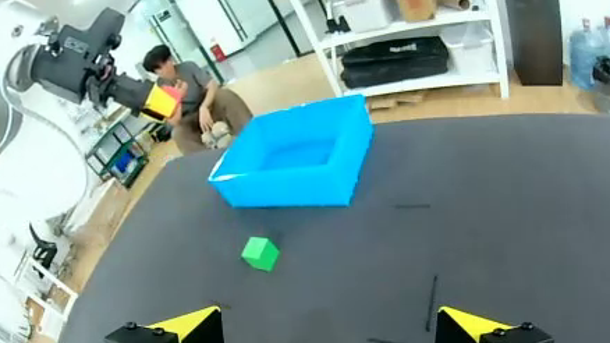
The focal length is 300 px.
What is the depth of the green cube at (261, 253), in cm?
37.5
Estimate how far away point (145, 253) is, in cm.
51.2
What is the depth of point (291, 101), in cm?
249.1
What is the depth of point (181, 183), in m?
0.642
